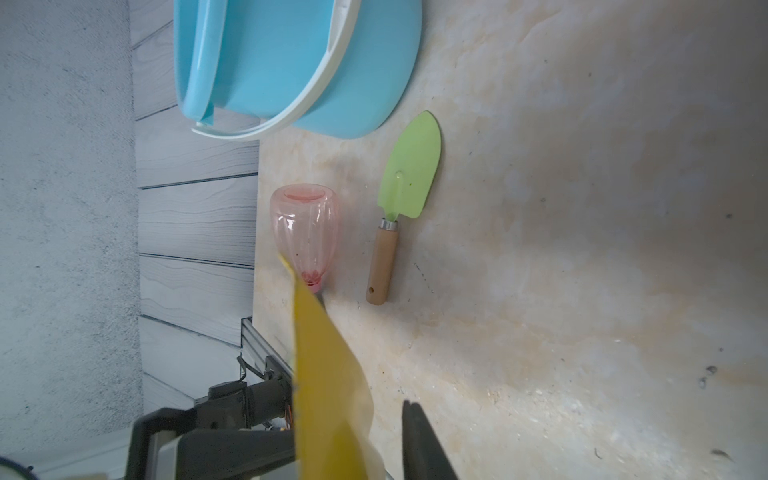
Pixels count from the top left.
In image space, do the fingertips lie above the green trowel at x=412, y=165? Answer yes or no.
No.

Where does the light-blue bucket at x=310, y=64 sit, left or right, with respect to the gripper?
Left.

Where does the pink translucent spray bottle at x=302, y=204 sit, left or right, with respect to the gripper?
Left.

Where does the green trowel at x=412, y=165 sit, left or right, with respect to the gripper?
Right.

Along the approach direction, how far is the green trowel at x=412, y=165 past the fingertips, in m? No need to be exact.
0.21 m.

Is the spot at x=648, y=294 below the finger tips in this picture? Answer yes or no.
No.

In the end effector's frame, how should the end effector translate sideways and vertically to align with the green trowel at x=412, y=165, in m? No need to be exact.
0.03 m right; 0.04 m up.

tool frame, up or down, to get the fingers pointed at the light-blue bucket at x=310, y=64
Up.

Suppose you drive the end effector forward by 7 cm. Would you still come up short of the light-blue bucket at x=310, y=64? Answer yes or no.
Yes.

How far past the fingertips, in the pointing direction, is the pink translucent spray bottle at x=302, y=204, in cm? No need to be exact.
23 cm.

